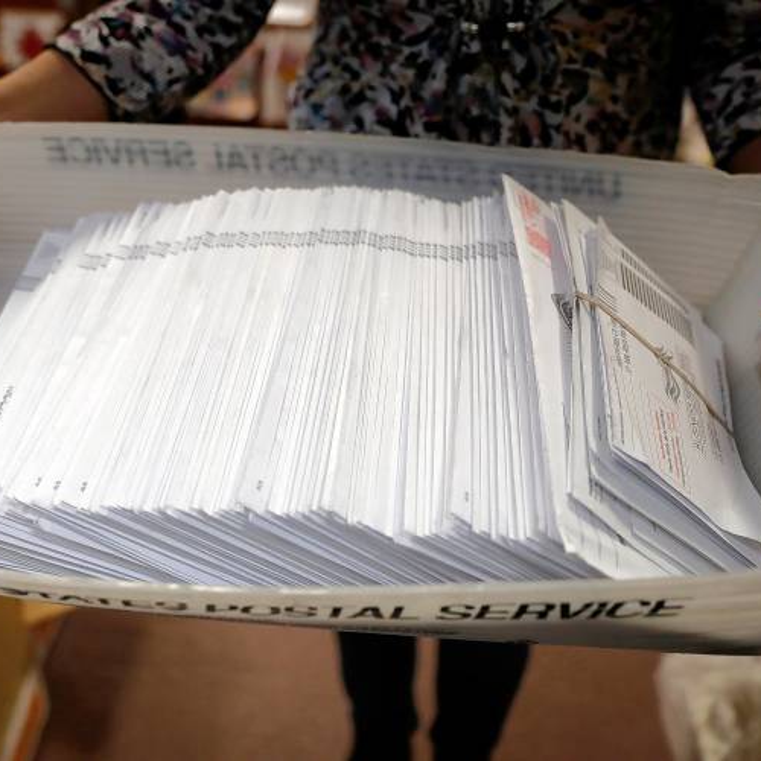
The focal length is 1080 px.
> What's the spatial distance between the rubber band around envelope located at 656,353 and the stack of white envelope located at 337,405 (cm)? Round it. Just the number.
16
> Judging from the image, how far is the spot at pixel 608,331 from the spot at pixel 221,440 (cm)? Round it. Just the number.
18
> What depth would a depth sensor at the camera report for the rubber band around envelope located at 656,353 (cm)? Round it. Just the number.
50
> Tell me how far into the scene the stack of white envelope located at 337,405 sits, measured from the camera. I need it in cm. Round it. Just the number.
46
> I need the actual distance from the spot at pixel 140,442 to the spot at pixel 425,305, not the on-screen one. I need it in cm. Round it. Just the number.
15
